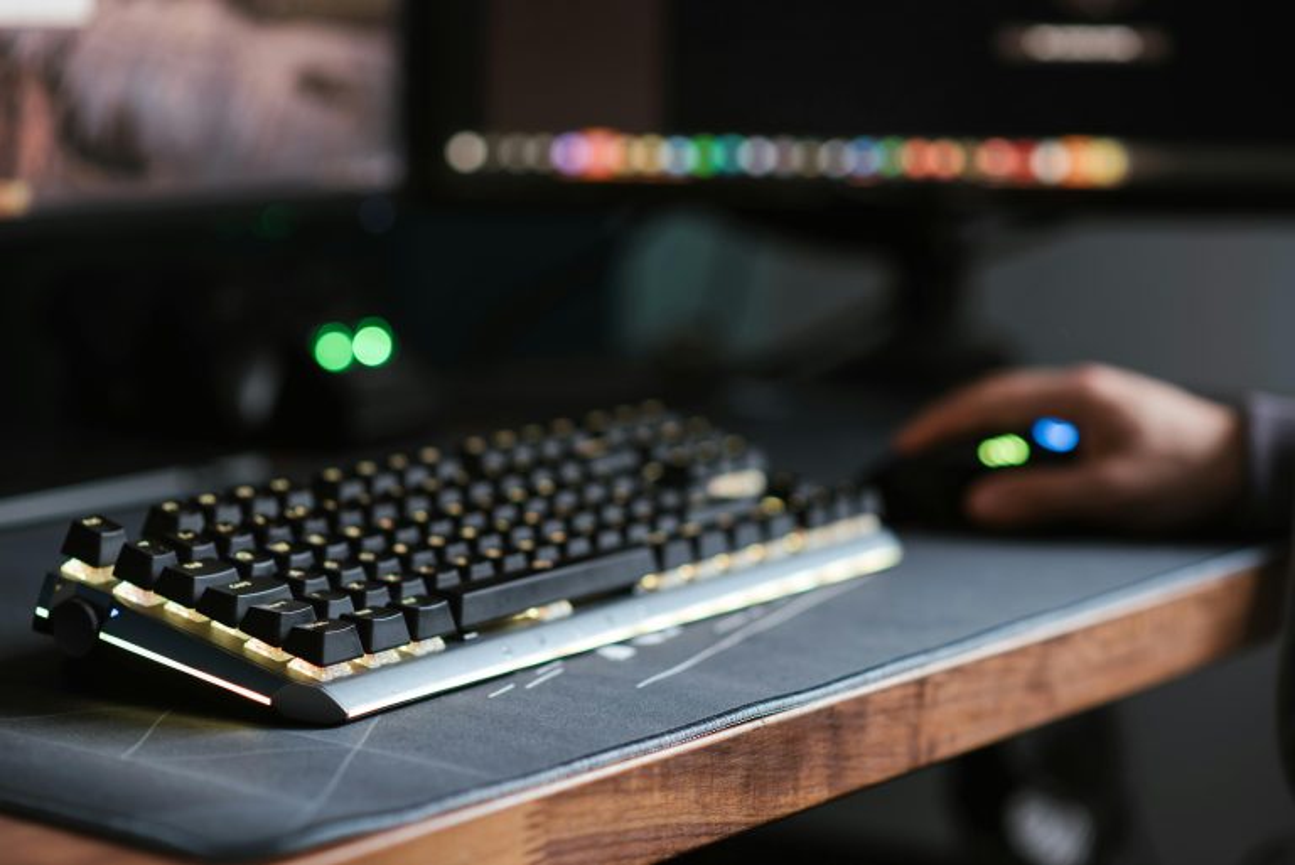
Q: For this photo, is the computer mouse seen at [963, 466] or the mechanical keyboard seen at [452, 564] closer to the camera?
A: mechanical keyboard
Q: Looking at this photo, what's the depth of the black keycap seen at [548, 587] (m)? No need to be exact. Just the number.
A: 1.1
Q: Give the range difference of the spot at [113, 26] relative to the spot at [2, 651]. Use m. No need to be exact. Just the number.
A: 0.3
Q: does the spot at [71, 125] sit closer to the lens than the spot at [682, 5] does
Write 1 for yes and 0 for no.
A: 1
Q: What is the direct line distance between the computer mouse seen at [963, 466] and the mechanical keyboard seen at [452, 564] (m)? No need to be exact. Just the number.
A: 0.3
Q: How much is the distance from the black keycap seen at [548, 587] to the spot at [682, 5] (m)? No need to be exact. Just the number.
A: 0.6
